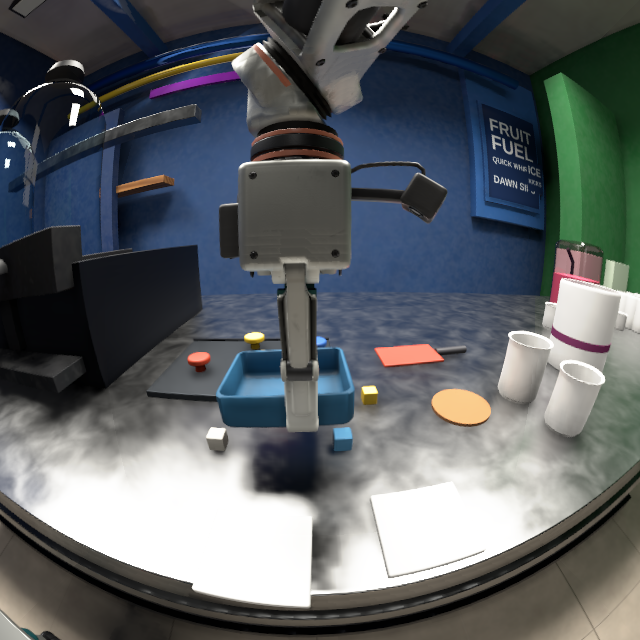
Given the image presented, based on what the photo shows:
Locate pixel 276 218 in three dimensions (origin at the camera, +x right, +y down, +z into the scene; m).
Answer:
(-0.022, -0.051, 0.131)

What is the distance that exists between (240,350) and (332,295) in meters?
0.604

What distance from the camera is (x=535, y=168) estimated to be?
1.502 m

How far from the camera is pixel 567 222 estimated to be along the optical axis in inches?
40.18

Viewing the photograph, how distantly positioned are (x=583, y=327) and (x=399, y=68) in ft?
7.076

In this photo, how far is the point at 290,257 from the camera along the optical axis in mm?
137

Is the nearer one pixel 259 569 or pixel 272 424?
pixel 259 569

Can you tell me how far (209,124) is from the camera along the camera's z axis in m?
1.460

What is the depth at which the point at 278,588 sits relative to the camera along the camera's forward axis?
0.400 ft

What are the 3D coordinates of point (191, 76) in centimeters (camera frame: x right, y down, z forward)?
(-96.4, -182.6, 130.9)

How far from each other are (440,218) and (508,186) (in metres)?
0.658

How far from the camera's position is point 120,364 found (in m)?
0.414

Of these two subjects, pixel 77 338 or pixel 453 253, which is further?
pixel 453 253

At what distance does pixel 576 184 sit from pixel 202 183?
231.5 centimetres

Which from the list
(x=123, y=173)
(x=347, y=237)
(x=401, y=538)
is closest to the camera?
(x=347, y=237)

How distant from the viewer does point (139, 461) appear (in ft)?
0.764

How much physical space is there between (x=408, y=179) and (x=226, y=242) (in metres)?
1.871

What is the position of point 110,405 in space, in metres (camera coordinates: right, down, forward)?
(-0.325, 0.132, 0.323)

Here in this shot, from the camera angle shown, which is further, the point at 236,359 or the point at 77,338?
the point at 77,338

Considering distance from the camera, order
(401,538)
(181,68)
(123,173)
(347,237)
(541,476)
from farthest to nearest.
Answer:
(123,173) > (181,68) > (541,476) > (401,538) > (347,237)

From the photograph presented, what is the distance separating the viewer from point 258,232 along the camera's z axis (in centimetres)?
13.2

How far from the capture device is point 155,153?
1.485 meters

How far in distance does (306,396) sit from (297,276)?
93 mm
